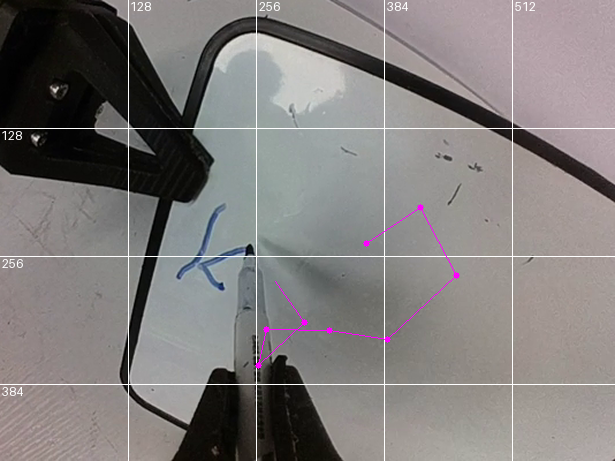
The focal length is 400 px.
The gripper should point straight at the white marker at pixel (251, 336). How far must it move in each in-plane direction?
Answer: 0.2 centimeters to the left, 1.0 centimeters up
